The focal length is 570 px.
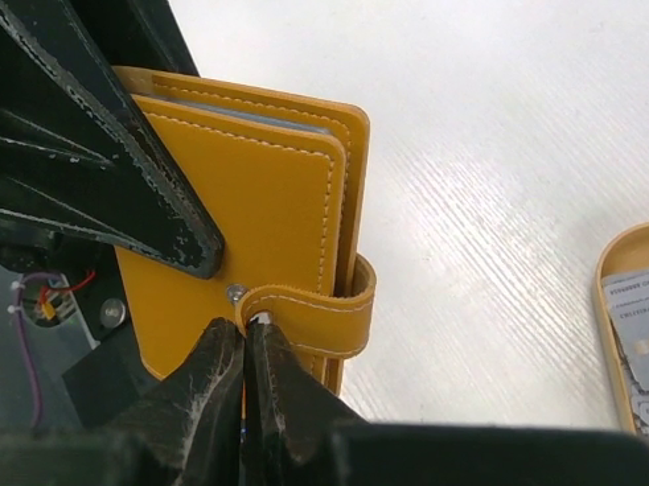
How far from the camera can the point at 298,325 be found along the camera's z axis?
139 millimetres

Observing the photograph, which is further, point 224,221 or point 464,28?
point 464,28

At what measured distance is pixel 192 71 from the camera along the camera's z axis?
146mm

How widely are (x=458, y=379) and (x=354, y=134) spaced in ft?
1.127

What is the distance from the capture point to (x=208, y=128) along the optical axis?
129 mm

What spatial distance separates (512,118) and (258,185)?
1.254ft

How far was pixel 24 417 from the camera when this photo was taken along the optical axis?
552 millimetres

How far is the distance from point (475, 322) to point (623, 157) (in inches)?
6.20

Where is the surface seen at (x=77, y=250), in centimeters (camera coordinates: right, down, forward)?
(-24.2, 0.7, 53.2)

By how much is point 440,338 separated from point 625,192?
165 mm

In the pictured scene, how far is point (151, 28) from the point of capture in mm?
137

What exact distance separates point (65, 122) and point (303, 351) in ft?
0.269

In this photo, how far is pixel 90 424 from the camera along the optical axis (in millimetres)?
519

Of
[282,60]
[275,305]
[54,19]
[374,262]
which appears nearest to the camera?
[54,19]

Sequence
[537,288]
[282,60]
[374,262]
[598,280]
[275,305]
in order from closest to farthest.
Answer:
1. [275,305]
2. [598,280]
3. [537,288]
4. [374,262]
5. [282,60]

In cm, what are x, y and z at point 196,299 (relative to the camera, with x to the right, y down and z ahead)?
(-3.7, 1.6, 16.0)

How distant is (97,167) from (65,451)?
12.0 cm

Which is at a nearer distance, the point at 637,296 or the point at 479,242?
the point at 637,296

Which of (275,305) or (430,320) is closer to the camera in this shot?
(275,305)

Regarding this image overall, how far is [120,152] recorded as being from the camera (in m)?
0.134

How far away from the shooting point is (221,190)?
0.136 metres

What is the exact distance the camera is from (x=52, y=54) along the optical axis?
0.120 m

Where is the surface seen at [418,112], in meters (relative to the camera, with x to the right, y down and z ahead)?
(0.077, -0.109, 0.495)
